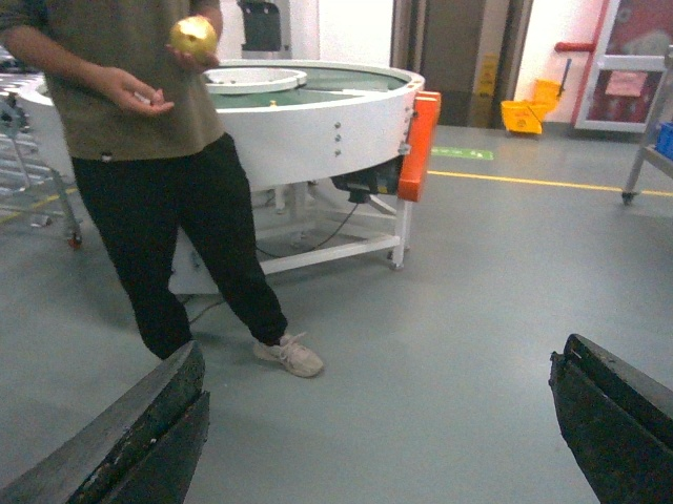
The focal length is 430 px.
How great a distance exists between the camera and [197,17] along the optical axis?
836 mm

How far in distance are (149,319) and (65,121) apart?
1.819 feet

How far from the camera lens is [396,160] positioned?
5.515 ft

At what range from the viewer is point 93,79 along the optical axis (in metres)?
0.801

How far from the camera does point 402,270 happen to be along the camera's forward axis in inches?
80.55

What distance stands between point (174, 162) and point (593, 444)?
104.0 cm

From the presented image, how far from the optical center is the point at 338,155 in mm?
1404

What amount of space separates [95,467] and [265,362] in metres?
1.482

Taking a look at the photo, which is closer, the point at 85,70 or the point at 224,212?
the point at 85,70

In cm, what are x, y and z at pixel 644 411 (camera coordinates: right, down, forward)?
(5.3, 2.7, 7.6)

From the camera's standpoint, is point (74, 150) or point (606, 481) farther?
point (74, 150)

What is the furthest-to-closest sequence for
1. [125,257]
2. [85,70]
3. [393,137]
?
1. [393,137]
2. [125,257]
3. [85,70]

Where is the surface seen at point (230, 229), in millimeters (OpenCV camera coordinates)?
(-313, -86, 1151)

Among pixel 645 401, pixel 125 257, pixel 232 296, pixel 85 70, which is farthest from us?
pixel 232 296

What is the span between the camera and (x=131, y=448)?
7.2cm

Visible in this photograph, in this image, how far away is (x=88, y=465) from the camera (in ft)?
0.211

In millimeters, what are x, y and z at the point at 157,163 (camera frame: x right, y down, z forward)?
(-429, -223, 963)

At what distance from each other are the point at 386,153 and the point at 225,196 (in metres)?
0.702

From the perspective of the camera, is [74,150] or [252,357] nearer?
[74,150]

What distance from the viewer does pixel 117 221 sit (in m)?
0.987

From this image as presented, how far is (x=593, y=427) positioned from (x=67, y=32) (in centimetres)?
102.2

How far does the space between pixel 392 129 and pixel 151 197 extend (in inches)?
35.46

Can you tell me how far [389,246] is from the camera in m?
1.960
